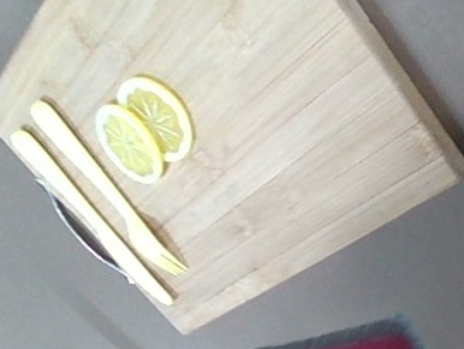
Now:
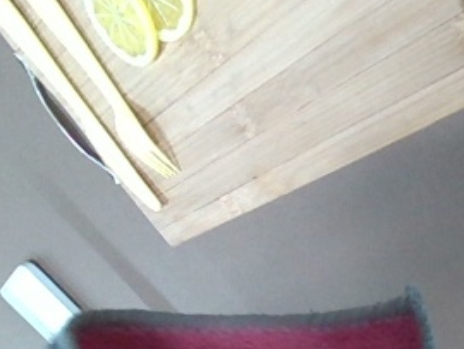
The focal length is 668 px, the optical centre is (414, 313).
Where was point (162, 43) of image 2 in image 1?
[167, 164]
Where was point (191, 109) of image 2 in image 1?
[195, 215]
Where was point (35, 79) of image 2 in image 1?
[55, 200]
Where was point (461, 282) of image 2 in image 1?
[445, 345]
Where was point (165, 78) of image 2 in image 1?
[171, 191]
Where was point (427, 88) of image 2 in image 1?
[395, 185]
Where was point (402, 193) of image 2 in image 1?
[385, 272]
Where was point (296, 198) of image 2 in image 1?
[292, 284]
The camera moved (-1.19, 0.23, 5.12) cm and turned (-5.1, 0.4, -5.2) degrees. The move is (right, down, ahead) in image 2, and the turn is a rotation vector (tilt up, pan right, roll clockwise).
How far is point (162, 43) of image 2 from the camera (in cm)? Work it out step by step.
In image 1: (167, 164)
Lens distortion: small
Corrected for the turn = (167, 164) rotated by (5.1, -0.4, 5.2) degrees = (173, 77)
Shift in y = 77 − 43 = 34 px
Pixels from centre = 77 − 313 = -236 px
Depth = (focal length × move down − pixels from centre × move ahead) ÷ shift = (668 × 0.23 − (-236) × 5.12) ÷ 34 = (153.64 − (-1208.32)) ÷ 34 = 1361.96 ÷ 34 = 40.1 cm
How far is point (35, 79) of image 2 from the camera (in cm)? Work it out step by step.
In image 1: (55, 200)
Lens distortion: too large to triangulate
Depth ≈ 48.4 cm
